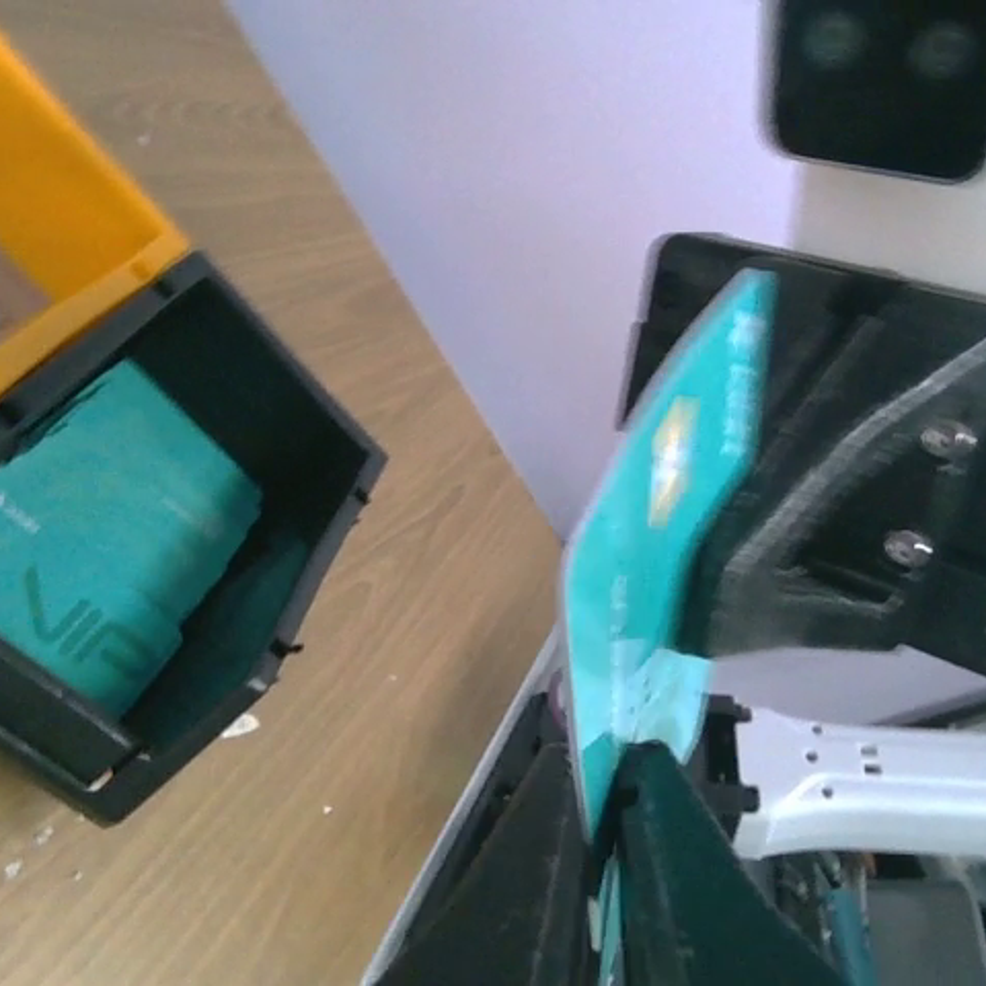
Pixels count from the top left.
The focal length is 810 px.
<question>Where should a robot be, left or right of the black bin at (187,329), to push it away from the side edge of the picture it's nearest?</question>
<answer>left</answer>
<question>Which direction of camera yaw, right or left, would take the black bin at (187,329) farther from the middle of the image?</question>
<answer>right</answer>
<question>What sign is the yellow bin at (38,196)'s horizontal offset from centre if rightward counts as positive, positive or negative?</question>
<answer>negative</answer>
